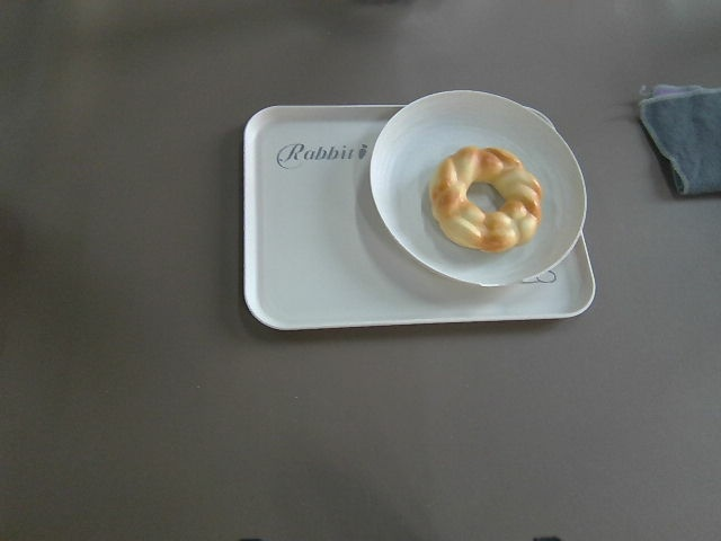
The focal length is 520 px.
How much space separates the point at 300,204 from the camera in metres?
0.476

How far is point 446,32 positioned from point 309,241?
0.297m

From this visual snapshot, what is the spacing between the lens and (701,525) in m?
0.398

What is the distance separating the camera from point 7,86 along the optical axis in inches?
19.82

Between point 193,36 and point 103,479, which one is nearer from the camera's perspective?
point 103,479

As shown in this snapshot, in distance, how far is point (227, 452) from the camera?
15.45 inches

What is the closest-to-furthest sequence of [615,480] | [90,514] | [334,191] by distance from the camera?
[90,514] → [615,480] → [334,191]

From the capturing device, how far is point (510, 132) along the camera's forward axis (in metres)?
0.509

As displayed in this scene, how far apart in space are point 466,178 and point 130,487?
0.366 meters

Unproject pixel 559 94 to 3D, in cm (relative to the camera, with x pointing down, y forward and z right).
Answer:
(-18.9, 55.3, 20.9)

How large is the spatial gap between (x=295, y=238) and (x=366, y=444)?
184 mm

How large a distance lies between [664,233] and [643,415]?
177mm

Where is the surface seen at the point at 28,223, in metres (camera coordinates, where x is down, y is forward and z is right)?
(-0.043, 0.451, -0.287)

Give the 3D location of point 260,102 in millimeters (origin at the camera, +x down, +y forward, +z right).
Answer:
(-170, 518, -99)

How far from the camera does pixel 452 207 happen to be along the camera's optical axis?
454mm

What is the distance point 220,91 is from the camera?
1.706 feet

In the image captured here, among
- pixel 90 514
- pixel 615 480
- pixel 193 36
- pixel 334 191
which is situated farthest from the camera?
pixel 193 36

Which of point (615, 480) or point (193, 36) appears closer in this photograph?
point (615, 480)

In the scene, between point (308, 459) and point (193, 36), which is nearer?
point (308, 459)

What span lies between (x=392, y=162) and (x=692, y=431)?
0.343 m

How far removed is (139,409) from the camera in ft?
1.309

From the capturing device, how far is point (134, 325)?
42.4cm

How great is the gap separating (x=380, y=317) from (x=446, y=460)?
0.405 feet
